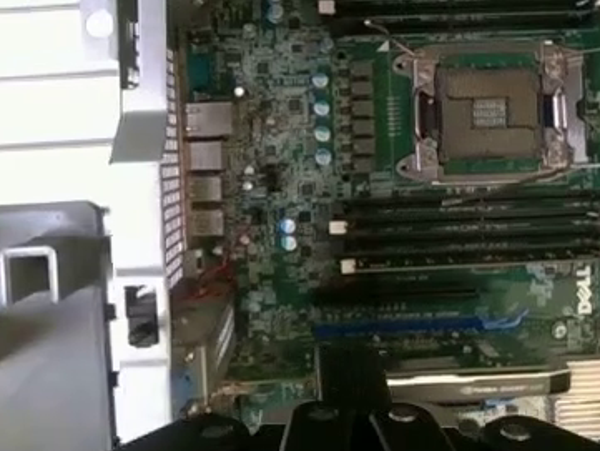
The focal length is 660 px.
Which direction of camera yaw, left or right, would bring the CPU socket near <496, 122> closer to the middle of the image?
right
With col = 1 - int(2 * x / width), which index would the CPU socket near <496, 122> get, column 1 or column 0?
column 0
